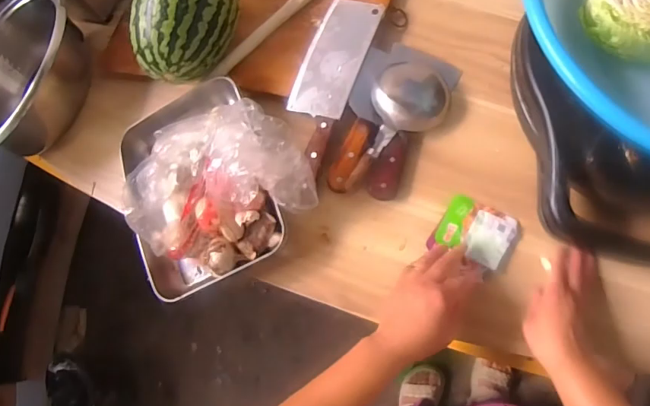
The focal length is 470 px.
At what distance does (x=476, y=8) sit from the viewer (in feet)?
1.986

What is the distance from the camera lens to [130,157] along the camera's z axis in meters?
0.618

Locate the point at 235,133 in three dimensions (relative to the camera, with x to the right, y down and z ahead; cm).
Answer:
(-9.6, -7.2, 48.6)

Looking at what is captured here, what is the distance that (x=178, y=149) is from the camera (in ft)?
1.817

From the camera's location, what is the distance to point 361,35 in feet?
1.957

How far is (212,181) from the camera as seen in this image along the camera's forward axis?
0.498 m

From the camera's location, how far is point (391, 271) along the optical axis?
54.6 cm

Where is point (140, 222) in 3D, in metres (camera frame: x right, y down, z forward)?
(-0.232, 0.022, 0.550)

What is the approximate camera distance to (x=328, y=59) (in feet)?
1.968

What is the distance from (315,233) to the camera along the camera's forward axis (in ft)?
1.911

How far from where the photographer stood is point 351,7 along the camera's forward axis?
610 mm

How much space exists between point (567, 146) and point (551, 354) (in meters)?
0.224

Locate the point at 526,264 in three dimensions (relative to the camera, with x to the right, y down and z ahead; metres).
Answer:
(0.235, 0.074, 0.514)
